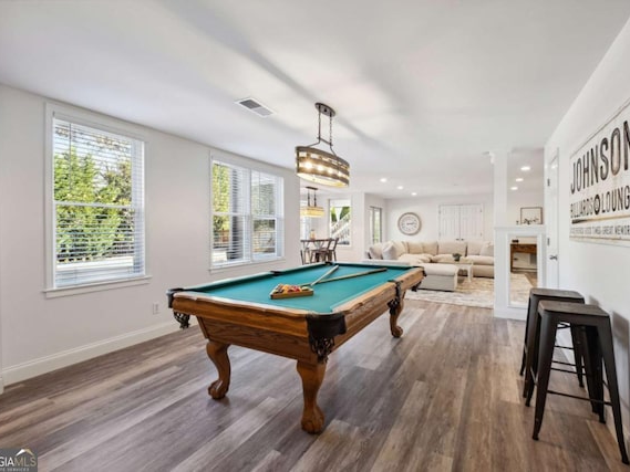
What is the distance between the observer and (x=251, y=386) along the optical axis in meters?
2.49

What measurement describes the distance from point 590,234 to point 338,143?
2878 millimetres

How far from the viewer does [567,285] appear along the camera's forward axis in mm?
2979

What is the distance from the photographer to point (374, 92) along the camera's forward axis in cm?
260

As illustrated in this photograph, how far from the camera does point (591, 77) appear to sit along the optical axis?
7.51ft

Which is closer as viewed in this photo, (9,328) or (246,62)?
(246,62)

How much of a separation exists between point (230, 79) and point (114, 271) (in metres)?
2.36

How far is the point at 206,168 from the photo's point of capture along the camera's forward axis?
4278 millimetres

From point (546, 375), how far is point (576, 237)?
1.42 m

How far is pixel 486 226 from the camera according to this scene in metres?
9.76

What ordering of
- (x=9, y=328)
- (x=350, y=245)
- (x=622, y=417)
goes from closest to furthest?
(x=622, y=417) → (x=9, y=328) → (x=350, y=245)

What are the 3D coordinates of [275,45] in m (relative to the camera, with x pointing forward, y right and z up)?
(1.96, -0.25, 1.21)

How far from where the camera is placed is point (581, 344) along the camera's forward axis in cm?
215

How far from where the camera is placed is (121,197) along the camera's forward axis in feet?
11.0

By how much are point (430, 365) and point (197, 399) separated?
2.02 metres

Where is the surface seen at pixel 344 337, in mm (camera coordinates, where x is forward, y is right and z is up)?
(2061, 203, -687)

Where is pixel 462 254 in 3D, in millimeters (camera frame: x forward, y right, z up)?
(9006, 4376, -561)

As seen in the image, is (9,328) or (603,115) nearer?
(603,115)

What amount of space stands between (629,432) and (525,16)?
2.39 meters

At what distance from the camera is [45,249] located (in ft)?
9.15

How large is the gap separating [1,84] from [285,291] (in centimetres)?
284

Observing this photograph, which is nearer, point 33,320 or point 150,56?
point 150,56

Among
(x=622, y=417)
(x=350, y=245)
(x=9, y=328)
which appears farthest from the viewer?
(x=350, y=245)
